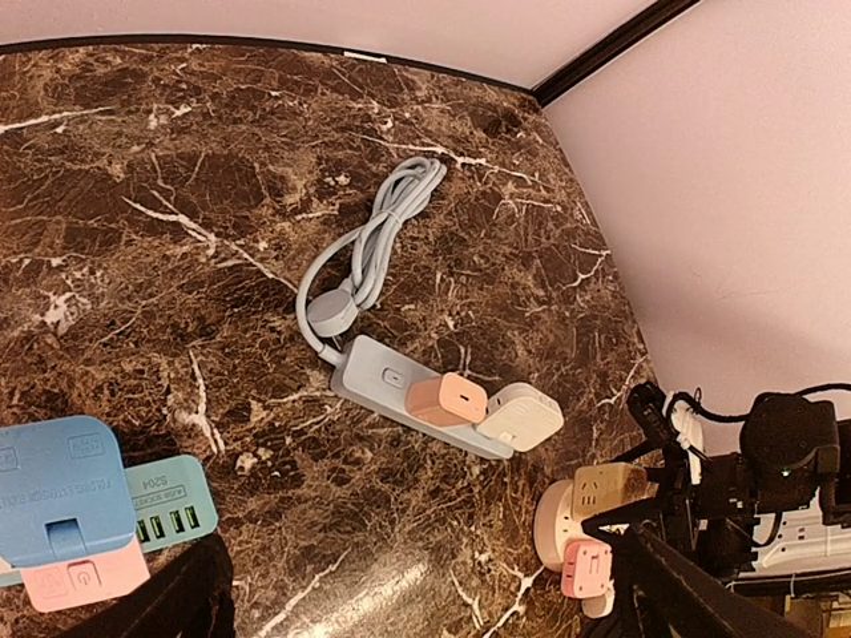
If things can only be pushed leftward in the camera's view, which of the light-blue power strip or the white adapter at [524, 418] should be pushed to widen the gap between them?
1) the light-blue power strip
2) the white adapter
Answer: 1) the light-blue power strip
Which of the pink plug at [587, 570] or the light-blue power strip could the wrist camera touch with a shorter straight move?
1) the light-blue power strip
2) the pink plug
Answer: 1) the light-blue power strip
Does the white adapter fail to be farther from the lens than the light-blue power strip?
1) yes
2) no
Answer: 2) no
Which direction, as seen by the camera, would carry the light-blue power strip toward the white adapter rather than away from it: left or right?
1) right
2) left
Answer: 1) right
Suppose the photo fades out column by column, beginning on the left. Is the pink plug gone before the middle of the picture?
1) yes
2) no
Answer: 2) no
